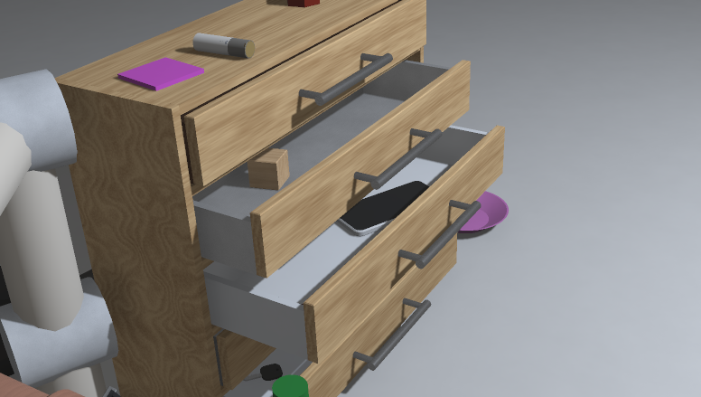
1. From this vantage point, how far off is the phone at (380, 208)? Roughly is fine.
1.06 m
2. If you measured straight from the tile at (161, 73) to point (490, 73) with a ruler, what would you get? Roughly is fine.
1.28 m
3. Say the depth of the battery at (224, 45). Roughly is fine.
0.86 m
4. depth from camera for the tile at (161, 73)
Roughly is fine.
0.82 m
